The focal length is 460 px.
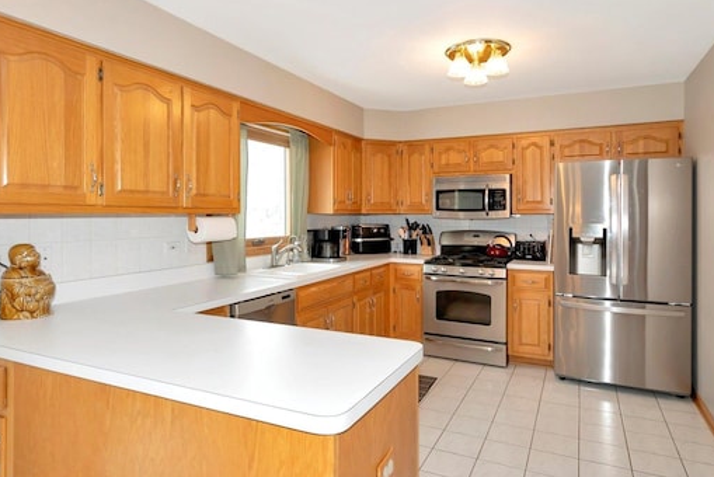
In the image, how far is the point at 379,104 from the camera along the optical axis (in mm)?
4357

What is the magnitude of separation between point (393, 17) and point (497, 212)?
7.59 ft

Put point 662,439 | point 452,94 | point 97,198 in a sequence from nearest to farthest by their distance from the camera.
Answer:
point 97,198 → point 662,439 → point 452,94

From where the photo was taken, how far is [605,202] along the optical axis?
342cm

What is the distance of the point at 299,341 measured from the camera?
1.52 meters

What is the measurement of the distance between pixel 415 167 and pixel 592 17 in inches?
91.4

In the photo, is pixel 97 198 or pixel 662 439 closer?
pixel 97 198

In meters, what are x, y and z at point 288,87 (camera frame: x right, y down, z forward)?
(-0.49, -1.09, 3.27)

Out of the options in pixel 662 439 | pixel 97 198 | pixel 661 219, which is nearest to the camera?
pixel 97 198

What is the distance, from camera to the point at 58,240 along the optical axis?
2205mm

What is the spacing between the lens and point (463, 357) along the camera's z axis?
4.10 m

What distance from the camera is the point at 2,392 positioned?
1.52 metres

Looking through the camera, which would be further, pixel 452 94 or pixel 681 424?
pixel 452 94

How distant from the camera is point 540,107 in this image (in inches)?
159

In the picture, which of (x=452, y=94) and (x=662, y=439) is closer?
(x=662, y=439)

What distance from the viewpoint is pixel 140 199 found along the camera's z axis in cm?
224

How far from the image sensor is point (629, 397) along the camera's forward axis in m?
3.37

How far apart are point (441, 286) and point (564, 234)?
1.12m

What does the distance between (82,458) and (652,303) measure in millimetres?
3521

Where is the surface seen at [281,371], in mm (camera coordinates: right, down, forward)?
(-202, 352, 1232)

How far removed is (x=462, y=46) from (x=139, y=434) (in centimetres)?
258

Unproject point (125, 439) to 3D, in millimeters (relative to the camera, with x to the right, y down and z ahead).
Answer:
(-645, 560, 1290)

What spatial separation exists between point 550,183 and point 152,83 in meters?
3.28
